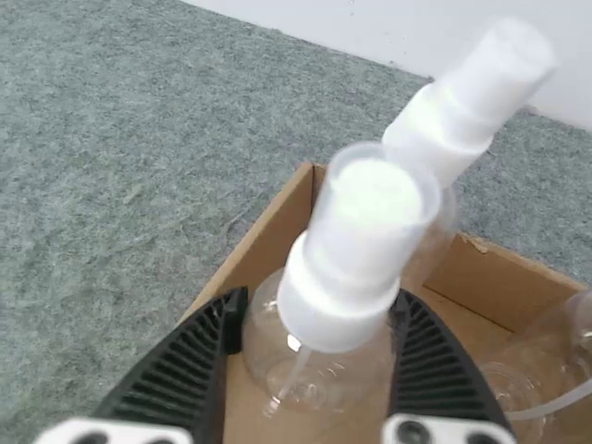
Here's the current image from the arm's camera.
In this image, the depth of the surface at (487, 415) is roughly 3.1 in.
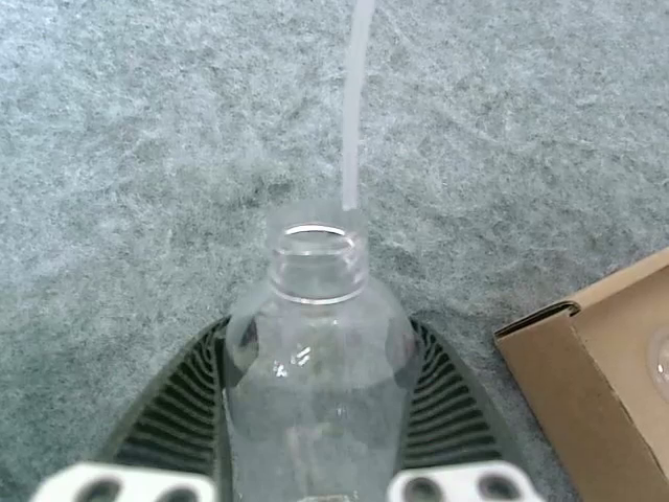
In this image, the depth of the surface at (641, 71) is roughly 10.5 in.
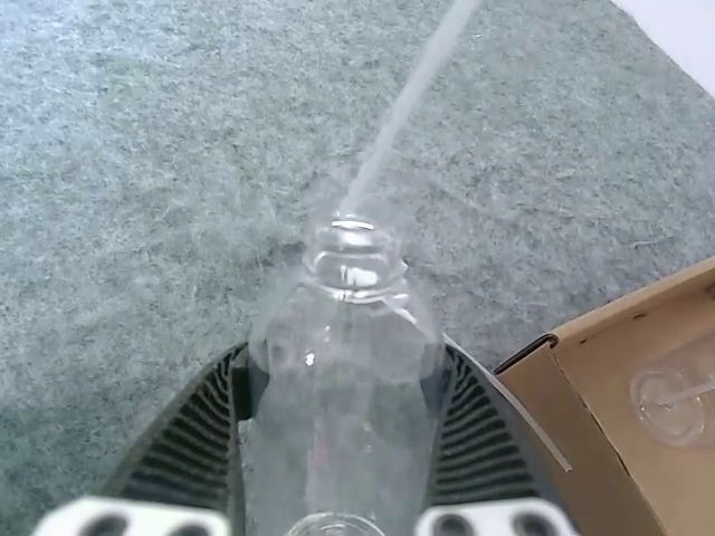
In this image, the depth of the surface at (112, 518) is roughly 2.8 in.
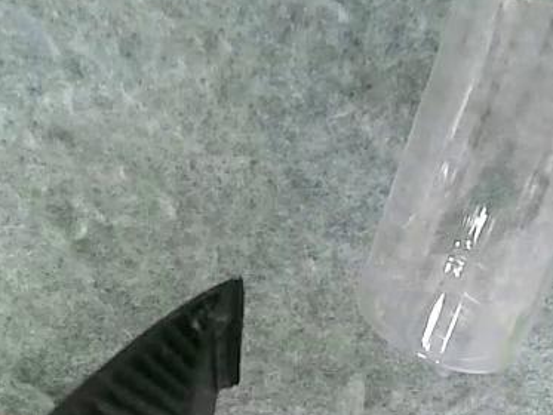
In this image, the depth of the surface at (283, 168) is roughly 6.9 in.
